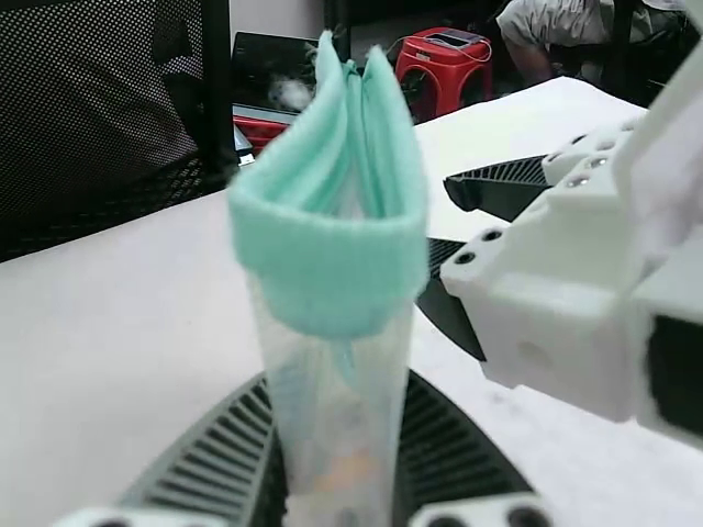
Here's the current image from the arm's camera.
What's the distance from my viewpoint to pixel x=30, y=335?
In camera coordinates, pixel x=30, y=335 has a depth of 34.7 centimeters.
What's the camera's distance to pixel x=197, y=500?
Pixel x=197, y=500 sits 8.1 centimeters from the camera.
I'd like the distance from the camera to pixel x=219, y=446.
The estimated depth of pixel x=219, y=446 from the camera is 9.3 centimeters.
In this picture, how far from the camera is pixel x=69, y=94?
By my estimate, pixel x=69, y=94 is 52.7 centimeters from the camera.
